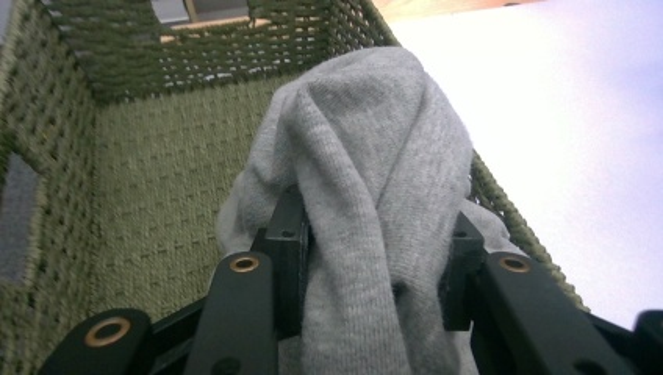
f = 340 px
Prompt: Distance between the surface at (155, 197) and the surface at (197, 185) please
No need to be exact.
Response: about 0.04 m

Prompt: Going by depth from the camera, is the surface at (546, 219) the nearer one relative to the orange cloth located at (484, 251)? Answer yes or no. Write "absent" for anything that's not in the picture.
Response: absent

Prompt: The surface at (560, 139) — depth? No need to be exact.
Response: about 0.37 m

